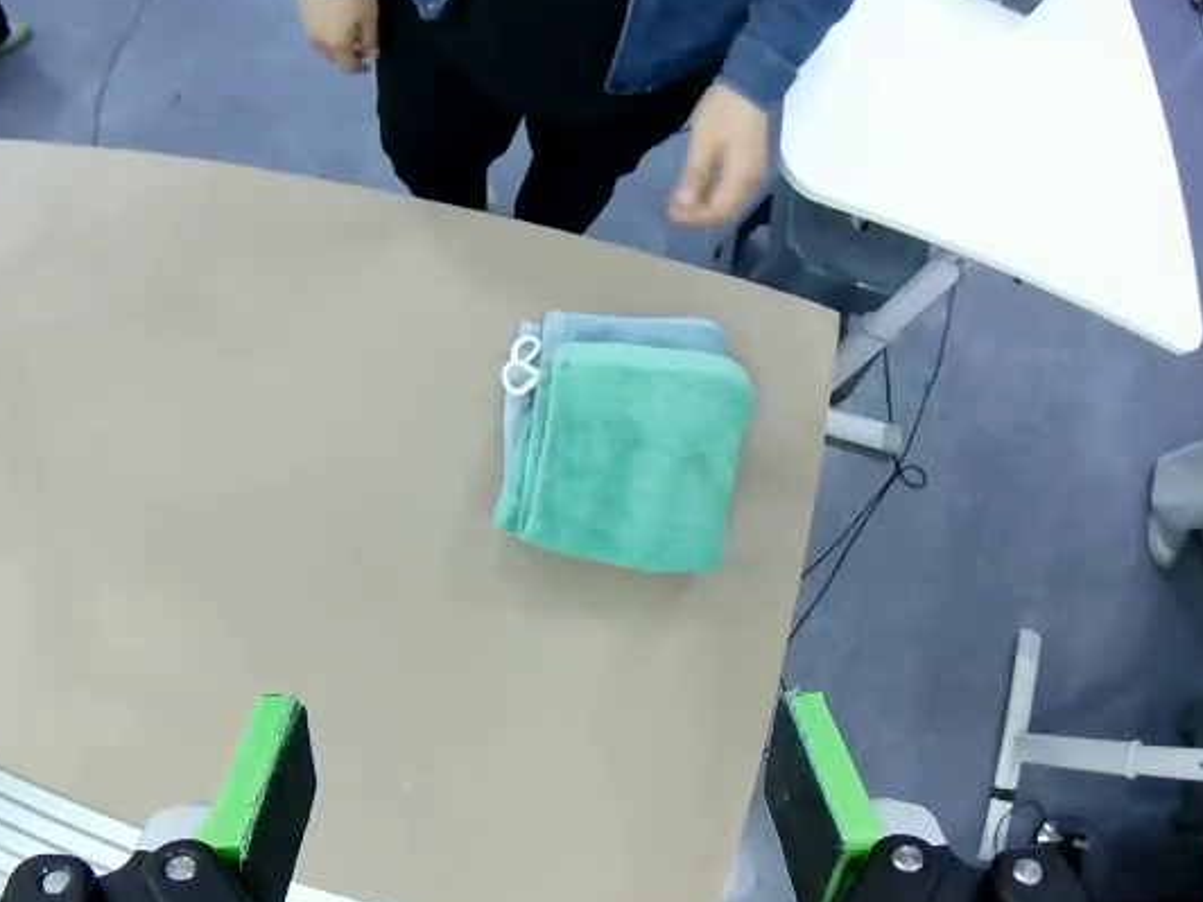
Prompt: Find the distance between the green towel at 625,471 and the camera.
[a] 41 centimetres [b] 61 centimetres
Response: [b]

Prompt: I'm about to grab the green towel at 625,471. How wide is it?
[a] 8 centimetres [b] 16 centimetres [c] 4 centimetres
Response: [b]

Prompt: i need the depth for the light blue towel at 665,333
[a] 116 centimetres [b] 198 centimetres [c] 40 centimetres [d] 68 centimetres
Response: [d]

